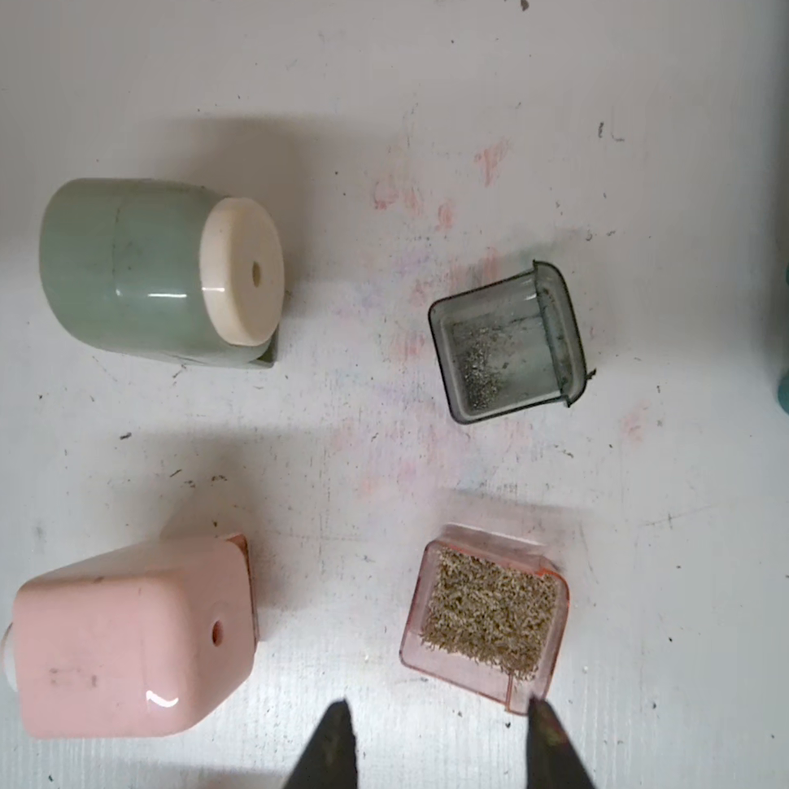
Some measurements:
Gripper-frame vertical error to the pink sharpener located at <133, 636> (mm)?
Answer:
Down 51mm.
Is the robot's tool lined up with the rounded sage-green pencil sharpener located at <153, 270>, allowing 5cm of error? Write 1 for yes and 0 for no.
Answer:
0
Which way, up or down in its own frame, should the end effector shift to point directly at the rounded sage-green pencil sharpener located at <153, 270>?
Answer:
Up.
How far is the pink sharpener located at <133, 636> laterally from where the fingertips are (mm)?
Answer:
Left 101mm.
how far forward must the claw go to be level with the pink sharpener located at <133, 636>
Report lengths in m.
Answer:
0.07m.
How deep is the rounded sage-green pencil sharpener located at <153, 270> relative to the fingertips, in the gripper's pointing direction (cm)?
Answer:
12cm.
